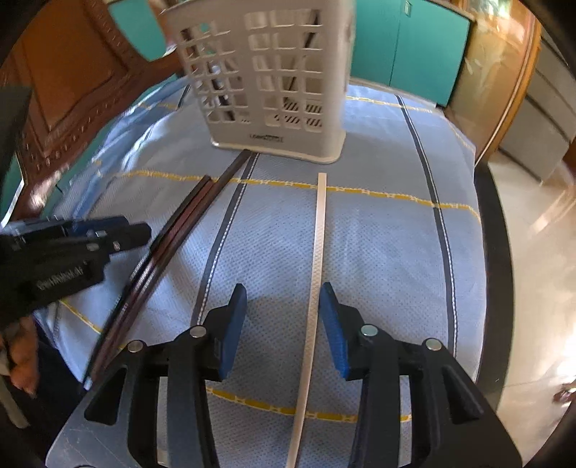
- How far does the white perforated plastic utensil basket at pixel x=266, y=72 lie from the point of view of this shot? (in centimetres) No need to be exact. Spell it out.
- thirteen centimetres
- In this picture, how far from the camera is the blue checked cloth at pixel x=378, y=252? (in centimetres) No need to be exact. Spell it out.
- fourteen centimetres
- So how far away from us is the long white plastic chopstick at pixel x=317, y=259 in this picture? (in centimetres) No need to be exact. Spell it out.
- fourteen centimetres
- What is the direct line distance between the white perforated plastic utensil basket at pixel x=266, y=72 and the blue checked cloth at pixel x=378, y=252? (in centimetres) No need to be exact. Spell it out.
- fifteen centimetres
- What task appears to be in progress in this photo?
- The gripper appears to be picking up a thin, pale stick from the cloth.
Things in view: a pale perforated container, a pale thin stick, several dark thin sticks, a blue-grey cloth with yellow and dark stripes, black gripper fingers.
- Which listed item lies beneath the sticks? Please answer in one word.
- Cloth
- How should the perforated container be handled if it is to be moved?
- Grip it firmly and keep it upright.
